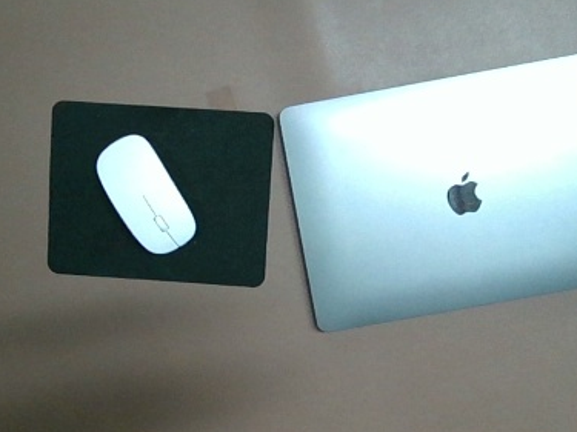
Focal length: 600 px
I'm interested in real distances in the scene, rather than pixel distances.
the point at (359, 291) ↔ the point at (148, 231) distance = 20.1 cm
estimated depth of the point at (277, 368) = 56.4 cm
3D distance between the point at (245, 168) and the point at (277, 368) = 19.2 cm
